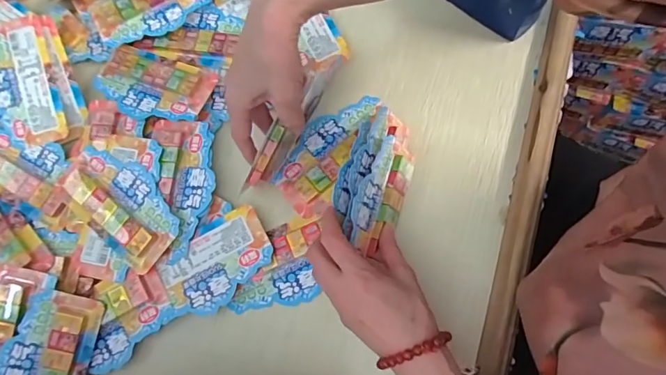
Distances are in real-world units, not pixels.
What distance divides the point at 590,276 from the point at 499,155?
0.668 ft

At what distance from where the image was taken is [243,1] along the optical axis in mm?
504

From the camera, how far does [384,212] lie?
0.402 m

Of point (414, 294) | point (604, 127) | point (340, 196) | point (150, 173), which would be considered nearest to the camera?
point (414, 294)

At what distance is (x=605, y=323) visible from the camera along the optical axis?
25.2 centimetres

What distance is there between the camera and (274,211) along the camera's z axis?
17.78 inches

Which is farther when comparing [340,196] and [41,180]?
[41,180]

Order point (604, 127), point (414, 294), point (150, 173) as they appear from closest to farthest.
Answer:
point (414, 294), point (150, 173), point (604, 127)

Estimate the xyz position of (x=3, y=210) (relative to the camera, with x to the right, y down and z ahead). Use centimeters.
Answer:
(-34.8, 2.5, 45.3)

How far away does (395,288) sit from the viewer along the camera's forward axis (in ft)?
1.094

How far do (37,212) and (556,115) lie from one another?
541 mm

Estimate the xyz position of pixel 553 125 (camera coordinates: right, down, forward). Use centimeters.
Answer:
(21.8, -6.1, 42.5)

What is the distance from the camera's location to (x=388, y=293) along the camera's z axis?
0.331m

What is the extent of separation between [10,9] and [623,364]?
2.314 ft

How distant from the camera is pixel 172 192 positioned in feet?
1.443

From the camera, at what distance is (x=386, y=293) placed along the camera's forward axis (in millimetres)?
331

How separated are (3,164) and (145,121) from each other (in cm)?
15.4

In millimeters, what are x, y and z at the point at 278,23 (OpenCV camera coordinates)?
(-39, -118, 309)

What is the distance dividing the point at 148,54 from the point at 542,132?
431 mm

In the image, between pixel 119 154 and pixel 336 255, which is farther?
pixel 119 154

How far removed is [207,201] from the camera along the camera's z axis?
0.434 m

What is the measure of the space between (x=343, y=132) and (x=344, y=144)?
0.062ft

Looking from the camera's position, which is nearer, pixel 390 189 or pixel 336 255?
pixel 336 255
